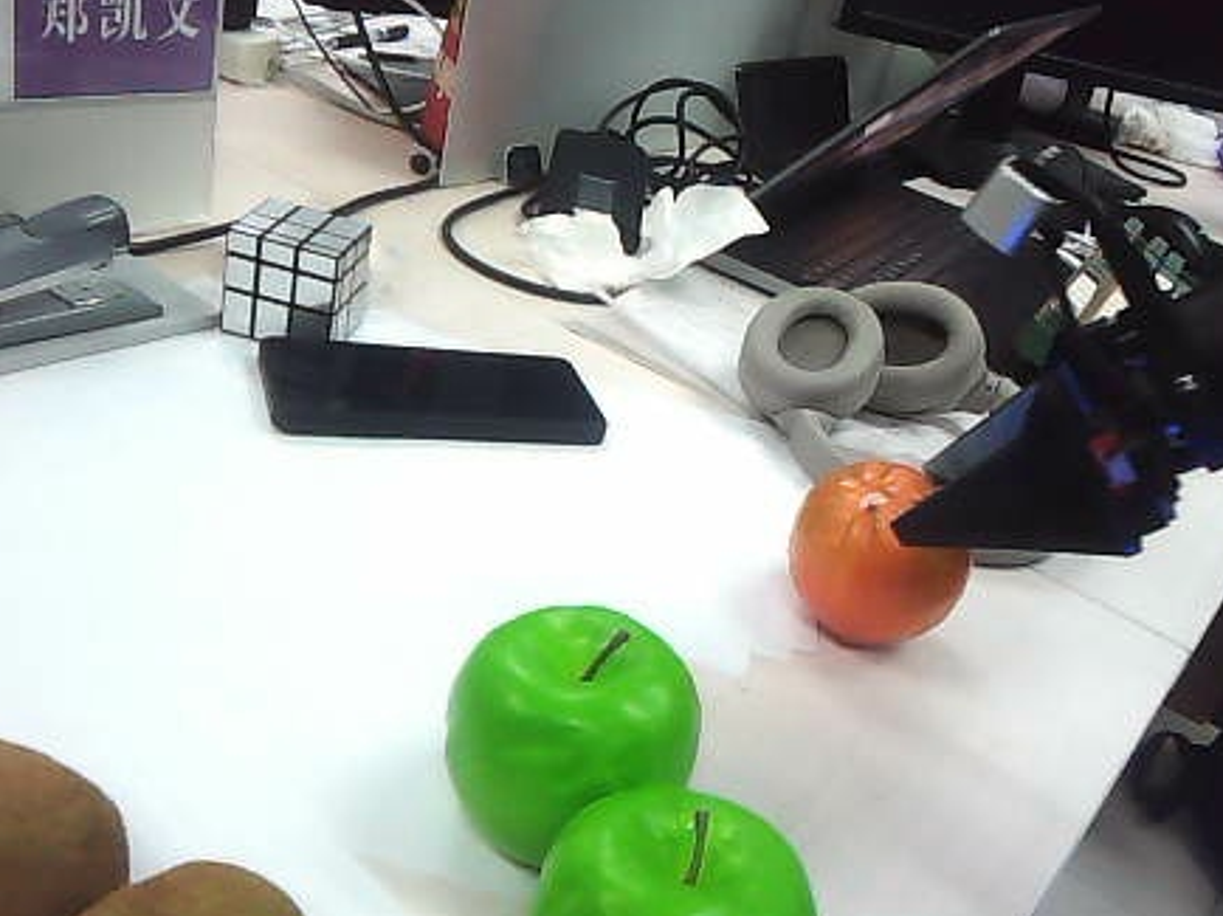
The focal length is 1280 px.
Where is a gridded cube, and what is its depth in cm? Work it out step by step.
Location: (294, 269)
Edge pixels: (223, 265), (365, 283)
Apparent span = √((365 - 223)² + (283 - 265)²) = 143 px
Real span ≈ 7.2 cm
Distance = focal length × real span / apparent span = 1280 × 7.2 / 143 = 64.4 cm
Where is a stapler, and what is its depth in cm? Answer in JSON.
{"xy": [9, 274], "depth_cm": 58.6}
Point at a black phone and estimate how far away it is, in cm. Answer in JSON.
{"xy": [432, 393], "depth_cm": 63.8}
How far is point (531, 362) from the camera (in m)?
0.70
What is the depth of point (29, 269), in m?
0.59
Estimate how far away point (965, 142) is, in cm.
126.4
